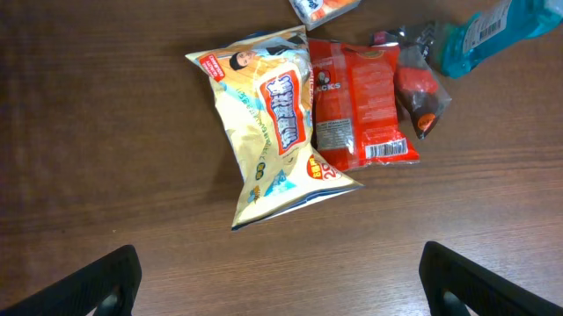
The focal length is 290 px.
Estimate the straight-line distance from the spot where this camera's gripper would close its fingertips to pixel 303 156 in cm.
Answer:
17.1

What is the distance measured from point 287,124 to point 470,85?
26.3 centimetres

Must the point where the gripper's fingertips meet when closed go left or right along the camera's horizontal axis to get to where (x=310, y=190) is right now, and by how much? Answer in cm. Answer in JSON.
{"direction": "right", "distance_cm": 2.7}

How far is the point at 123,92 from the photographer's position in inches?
12.59

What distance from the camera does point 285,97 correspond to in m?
0.290

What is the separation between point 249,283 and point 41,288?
21.4 cm

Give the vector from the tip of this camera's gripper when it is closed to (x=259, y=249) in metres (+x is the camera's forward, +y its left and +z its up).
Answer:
(0.225, 0.025, -0.069)

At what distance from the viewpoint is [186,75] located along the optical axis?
329mm

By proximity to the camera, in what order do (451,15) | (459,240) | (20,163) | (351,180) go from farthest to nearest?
(451,15) > (459,240) > (20,163) > (351,180)

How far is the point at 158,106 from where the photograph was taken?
0.323 meters

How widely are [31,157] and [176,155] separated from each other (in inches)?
5.96

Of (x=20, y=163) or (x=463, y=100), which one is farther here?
(x=463, y=100)

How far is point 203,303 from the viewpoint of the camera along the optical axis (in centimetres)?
30.9

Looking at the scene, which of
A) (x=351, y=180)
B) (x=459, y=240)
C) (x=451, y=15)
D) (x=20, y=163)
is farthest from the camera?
(x=451, y=15)

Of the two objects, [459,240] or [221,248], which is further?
[459,240]

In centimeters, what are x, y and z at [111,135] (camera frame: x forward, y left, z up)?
(31.4, 19.0, 2.6)

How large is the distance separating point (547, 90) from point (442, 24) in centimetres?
17.1

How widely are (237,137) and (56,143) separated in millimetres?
197

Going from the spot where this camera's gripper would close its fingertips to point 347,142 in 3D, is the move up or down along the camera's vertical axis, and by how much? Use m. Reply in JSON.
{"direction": "up", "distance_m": 0.051}

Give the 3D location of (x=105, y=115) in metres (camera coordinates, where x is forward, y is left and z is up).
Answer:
(0.315, 0.197, 0.048)

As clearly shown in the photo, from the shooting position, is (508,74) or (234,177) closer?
(234,177)

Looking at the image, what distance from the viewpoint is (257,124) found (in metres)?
0.311

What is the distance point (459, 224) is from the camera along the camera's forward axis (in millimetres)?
350

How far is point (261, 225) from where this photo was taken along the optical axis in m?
0.323

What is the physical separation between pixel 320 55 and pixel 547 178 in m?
0.338

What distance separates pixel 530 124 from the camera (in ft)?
1.224

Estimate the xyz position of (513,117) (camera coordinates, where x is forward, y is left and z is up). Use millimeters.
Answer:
(371, -303, 55)
